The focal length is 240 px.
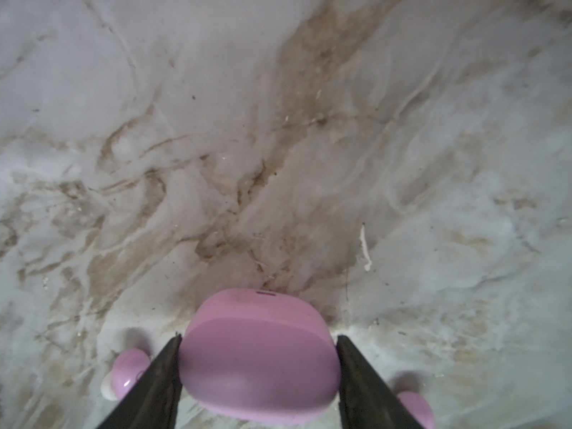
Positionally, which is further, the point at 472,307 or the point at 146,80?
the point at 472,307

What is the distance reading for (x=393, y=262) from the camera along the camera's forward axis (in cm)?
10.6

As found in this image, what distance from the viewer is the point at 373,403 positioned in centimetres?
7.0

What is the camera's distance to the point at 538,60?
9.3cm

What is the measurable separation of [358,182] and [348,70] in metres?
0.038

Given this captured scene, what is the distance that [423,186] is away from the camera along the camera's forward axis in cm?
10.0

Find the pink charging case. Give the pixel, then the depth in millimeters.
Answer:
[259, 356], 82 millimeters

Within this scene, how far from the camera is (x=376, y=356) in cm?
11.5

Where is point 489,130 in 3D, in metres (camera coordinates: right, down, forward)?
(0.073, -0.029, 0.097)

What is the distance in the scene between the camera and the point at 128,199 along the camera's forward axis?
94mm

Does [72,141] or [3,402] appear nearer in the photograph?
[72,141]

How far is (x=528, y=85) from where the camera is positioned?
9.4cm

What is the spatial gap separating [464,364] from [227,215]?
0.122 meters

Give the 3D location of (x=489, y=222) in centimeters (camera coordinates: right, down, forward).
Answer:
(7.9, 0.3, 10.4)

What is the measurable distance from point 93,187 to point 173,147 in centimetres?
3.9

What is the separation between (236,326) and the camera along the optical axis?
0.268 ft
